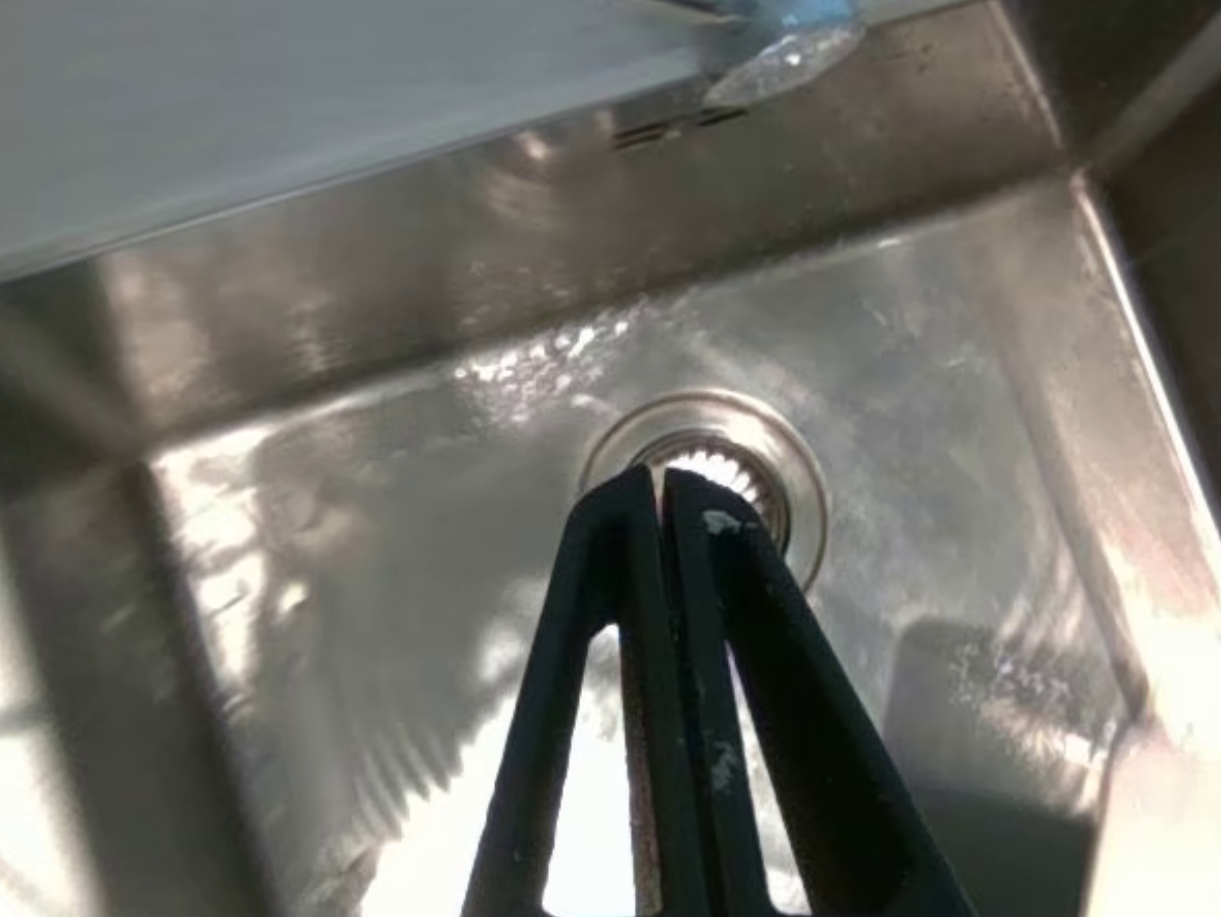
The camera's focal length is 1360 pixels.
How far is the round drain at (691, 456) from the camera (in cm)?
65.6
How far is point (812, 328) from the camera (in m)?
0.66
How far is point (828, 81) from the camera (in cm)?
48.2
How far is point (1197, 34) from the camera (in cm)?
54.2
